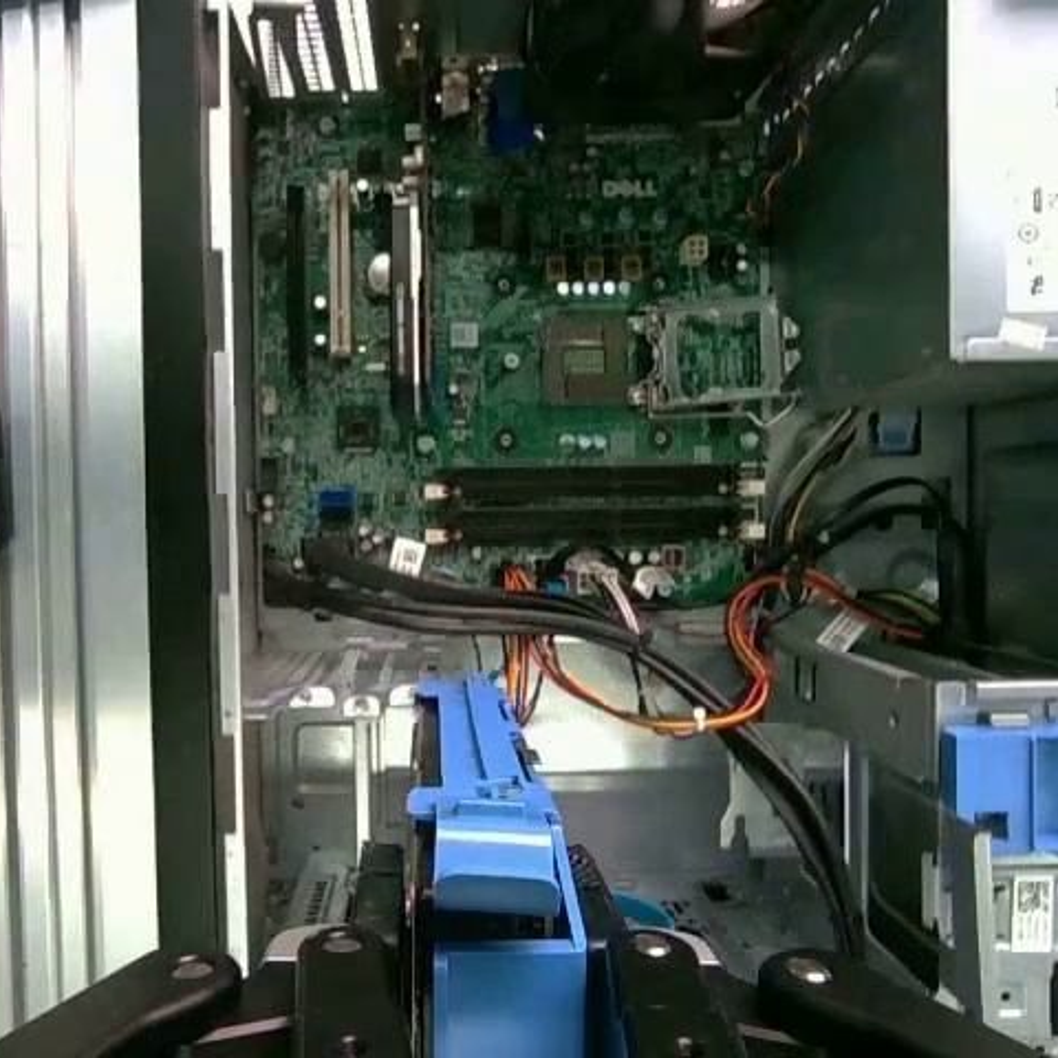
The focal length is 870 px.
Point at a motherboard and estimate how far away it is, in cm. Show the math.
Position in the image: (523, 342)
Edge pixels: (258, 312), (784, 367)
Apparent span = sqrt((784 - 258)^2 + (367 - 312)^2) = 529 px
Physical span ≈ 24.9 cm
Depth = focal length * physical span / apparent span = 870 * 24.9 / 529 = 41.0 cm
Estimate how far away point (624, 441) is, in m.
0.425
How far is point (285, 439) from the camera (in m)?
0.422
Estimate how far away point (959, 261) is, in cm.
28.0
